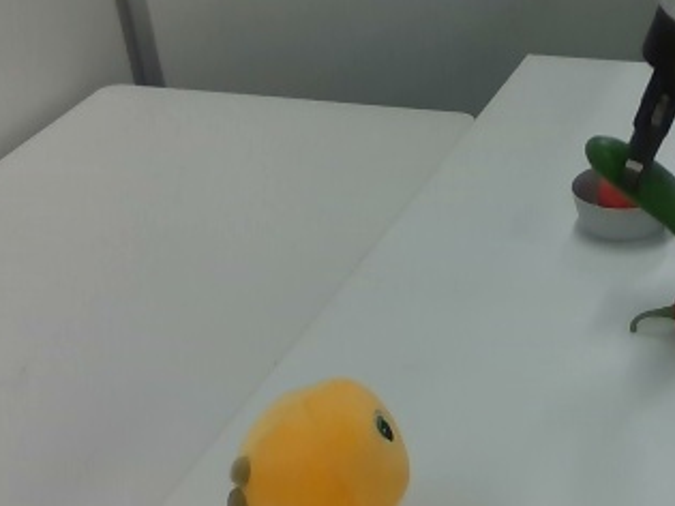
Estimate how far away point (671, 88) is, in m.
1.19
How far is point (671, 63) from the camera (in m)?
1.18
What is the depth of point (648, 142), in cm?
120.8
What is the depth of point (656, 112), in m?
1.19
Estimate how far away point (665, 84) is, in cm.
118.9
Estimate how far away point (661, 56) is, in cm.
117.8
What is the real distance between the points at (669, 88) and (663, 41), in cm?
4.4
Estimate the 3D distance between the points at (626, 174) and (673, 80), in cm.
11.4
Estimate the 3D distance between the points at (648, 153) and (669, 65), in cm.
8.6
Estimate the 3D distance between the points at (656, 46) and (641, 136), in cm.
8.1
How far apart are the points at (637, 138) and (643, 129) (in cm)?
1.4
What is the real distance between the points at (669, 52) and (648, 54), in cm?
2.6
